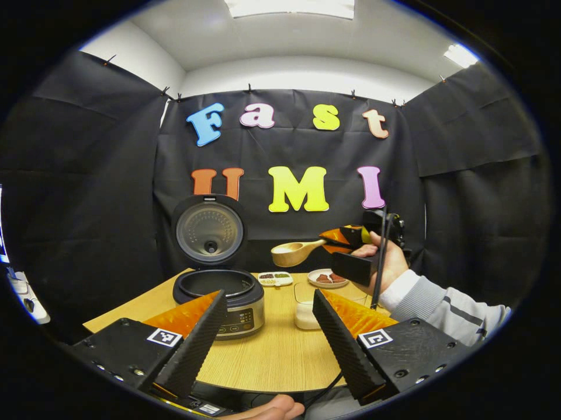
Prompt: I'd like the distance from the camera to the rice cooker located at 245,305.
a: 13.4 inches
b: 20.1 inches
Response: a

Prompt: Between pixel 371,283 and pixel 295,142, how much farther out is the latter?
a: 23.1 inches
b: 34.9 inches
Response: b

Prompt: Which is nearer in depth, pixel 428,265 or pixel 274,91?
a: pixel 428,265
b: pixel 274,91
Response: a

